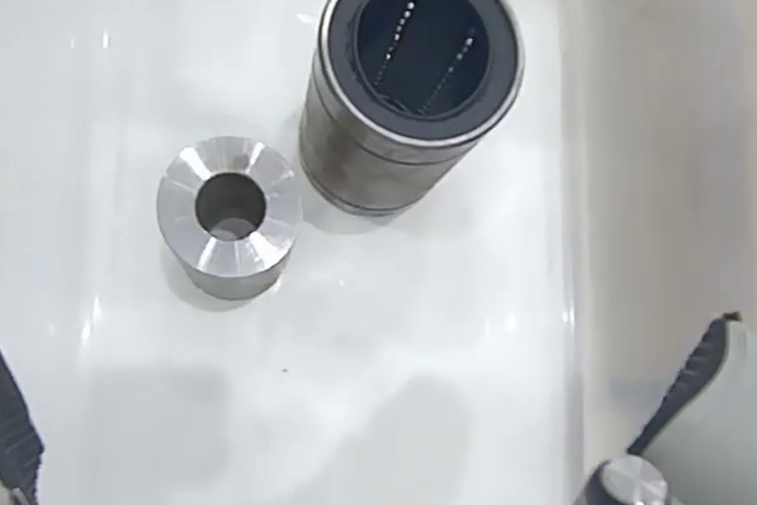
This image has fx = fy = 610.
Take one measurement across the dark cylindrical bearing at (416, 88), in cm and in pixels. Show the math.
Physical size ≈ 4.8 cm
Opposite edges: (312, 67), (509, 107)
Size in pixels = √((509 − 312)² + (107 − 67)²) = 201 px
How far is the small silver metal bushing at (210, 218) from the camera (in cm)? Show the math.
Physical size ≈ 3.6 cm
Opposite edges: (159, 218), (301, 218)
Size in pixels = 301 − 159 = 142 px
Distance = focal length × physical size ÷ size in pixels = 610 × 3.6 ÷ 142 = 15.5 cm
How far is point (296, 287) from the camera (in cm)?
20.7
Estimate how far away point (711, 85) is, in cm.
15.6
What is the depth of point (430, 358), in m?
0.210
